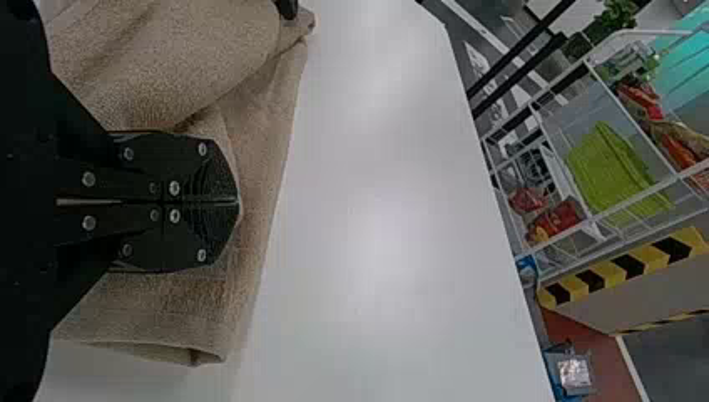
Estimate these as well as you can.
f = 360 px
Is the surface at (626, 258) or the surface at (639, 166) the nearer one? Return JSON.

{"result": "surface at (639, 166)"}

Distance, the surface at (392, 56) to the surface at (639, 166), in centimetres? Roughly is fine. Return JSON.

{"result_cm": 126}

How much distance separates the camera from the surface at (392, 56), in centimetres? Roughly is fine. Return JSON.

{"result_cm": 58}

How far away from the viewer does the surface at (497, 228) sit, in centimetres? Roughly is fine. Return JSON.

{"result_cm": 48}

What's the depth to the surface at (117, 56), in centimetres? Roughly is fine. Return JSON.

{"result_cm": 23}

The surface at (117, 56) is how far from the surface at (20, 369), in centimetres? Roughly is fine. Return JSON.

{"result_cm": 21}

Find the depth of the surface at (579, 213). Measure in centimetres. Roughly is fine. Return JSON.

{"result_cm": 143}

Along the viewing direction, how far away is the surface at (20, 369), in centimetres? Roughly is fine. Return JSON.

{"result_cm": 9}

